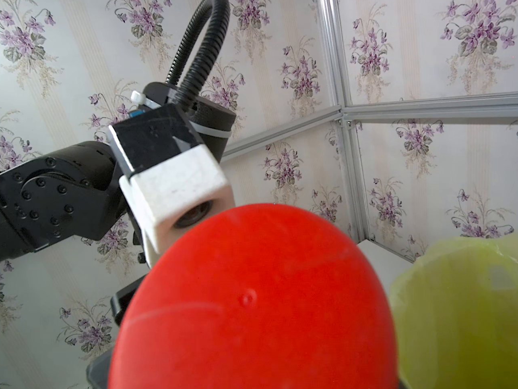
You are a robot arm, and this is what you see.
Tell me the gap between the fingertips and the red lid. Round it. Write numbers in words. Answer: four centimetres
